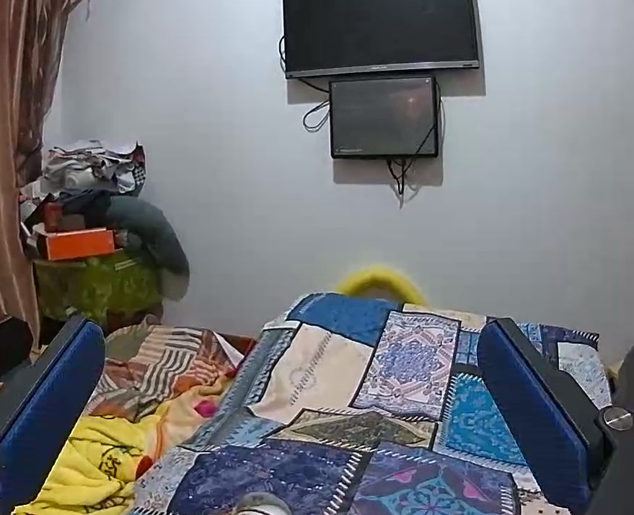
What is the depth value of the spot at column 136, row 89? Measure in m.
1.91
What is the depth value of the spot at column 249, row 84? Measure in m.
1.73
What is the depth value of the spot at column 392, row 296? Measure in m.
1.74
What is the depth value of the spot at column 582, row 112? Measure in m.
1.36
